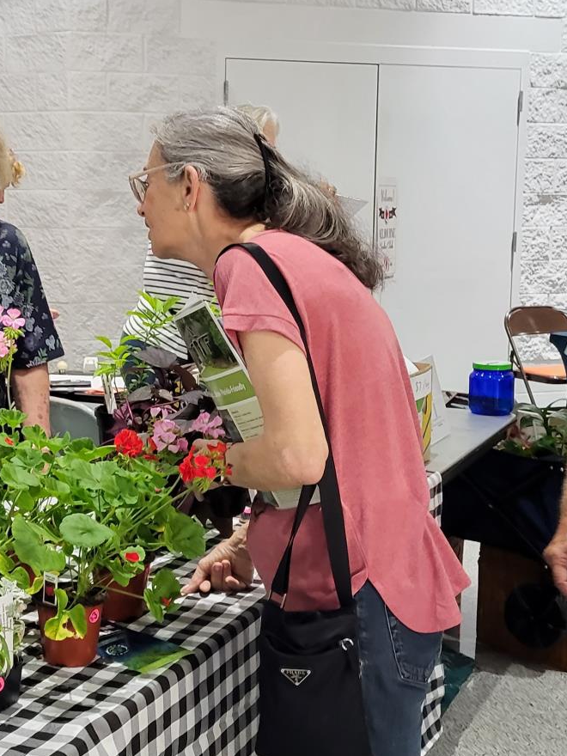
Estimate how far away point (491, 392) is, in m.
3.68
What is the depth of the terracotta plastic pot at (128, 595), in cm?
181.1
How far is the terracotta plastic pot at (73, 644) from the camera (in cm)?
165.7
